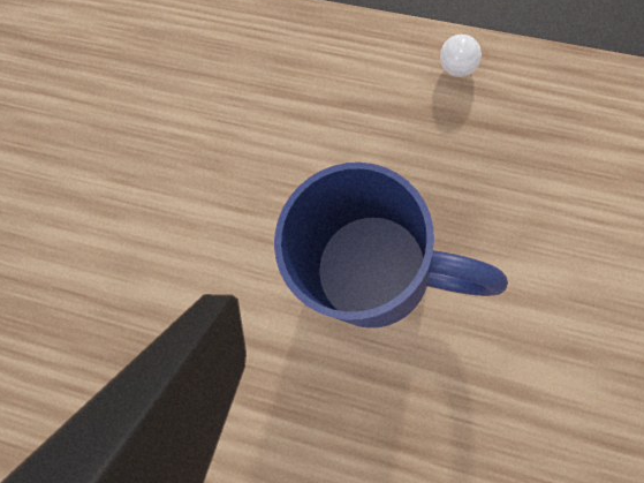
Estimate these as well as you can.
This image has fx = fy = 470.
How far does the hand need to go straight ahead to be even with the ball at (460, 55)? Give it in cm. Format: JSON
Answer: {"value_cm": 22.6}
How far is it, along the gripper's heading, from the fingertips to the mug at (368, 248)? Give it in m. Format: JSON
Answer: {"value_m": 0.169}
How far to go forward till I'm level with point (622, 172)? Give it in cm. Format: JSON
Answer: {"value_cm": 19.7}
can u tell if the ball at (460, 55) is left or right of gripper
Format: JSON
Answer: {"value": "right"}
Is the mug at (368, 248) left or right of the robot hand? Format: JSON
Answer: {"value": "left"}
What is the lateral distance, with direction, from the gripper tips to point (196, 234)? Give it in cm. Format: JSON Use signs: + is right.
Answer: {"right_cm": -13.3}
